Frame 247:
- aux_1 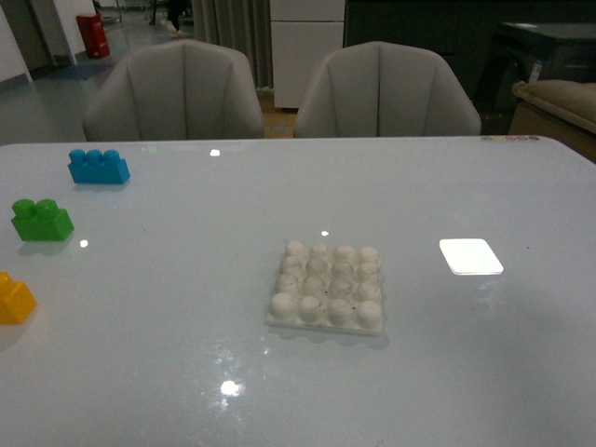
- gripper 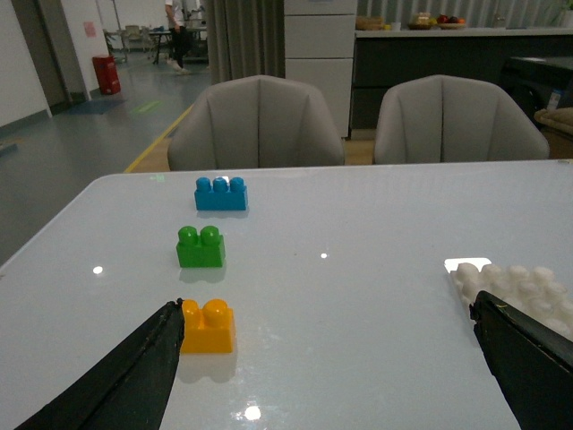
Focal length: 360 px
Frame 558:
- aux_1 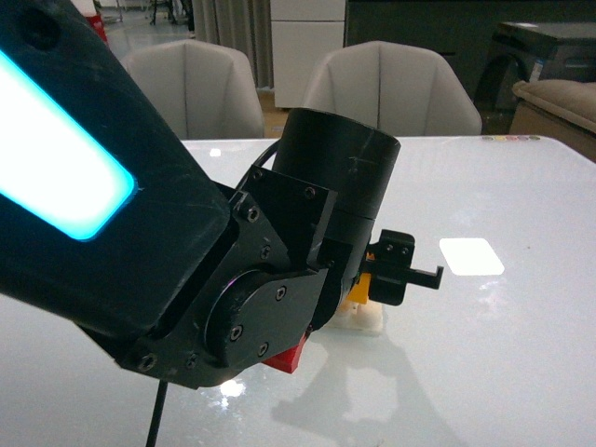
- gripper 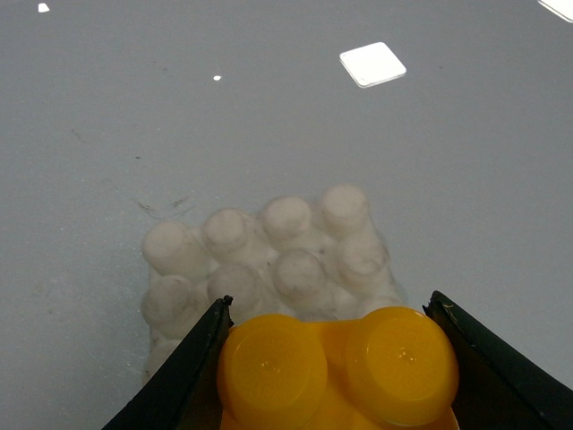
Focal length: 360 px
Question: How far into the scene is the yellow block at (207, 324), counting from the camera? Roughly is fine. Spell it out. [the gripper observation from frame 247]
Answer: Thirty-eight centimetres.

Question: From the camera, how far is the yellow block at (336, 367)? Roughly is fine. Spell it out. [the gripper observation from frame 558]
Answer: Nine centimetres.

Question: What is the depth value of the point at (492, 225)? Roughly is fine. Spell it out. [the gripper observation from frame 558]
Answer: Twenty centimetres.

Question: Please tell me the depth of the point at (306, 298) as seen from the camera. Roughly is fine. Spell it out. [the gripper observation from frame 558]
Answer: Sixteen centimetres.

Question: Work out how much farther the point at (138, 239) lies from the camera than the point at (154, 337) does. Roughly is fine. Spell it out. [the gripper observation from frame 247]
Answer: Fifty-three centimetres.

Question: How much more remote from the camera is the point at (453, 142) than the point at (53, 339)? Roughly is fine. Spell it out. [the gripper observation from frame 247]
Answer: Sixty-two centimetres.

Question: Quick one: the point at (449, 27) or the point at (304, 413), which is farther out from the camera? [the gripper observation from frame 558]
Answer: The point at (449, 27).

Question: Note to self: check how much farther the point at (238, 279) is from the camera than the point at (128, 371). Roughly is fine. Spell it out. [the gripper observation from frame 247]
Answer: Forty-four centimetres.

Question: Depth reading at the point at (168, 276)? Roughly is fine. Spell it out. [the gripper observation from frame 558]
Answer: Seventeen centimetres.

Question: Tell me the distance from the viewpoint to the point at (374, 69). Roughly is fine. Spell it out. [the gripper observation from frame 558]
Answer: Twenty-eight centimetres.

